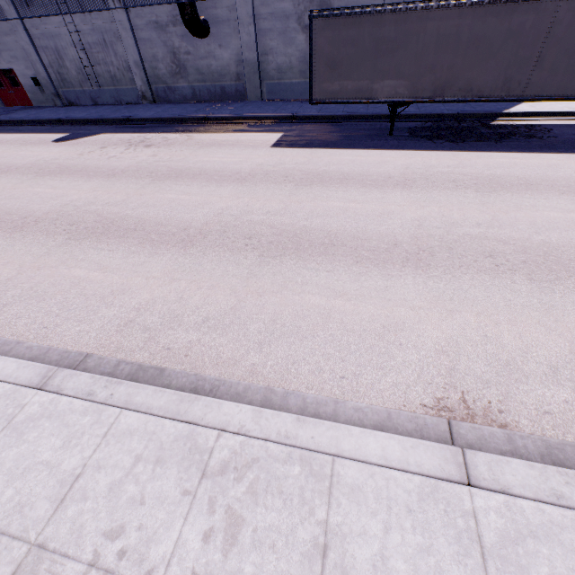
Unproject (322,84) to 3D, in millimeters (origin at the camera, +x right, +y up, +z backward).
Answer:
(1422, 8156, -11523)

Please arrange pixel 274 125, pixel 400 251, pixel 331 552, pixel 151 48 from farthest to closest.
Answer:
pixel 151 48
pixel 274 125
pixel 400 251
pixel 331 552

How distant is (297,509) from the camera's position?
262 centimetres

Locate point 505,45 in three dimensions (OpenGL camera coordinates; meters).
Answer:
(7.23, 8.03, -9.54)

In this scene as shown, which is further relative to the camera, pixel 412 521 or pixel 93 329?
pixel 93 329

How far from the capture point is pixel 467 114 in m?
13.4

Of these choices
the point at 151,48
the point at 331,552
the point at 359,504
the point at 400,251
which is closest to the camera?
the point at 331,552

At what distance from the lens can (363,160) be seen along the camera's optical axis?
1012cm

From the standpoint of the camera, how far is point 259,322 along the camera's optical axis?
470cm

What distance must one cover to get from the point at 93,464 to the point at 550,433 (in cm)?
497

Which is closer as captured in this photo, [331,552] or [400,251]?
[331,552]

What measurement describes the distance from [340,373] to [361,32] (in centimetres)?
1220

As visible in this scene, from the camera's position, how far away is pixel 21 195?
9.45 meters

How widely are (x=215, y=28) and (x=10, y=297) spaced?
63.7 feet

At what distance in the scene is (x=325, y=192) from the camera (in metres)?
8.30

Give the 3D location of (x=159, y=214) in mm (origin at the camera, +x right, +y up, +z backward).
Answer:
(-3498, 2001, -7855)

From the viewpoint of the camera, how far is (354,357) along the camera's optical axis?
4.10 m

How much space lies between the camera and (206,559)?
2.40 m

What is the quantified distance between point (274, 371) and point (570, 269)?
5699 mm

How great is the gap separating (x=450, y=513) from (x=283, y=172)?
368 inches

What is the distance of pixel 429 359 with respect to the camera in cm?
400

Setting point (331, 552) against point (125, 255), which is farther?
point (125, 255)

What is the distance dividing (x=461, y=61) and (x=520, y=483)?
12852 millimetres
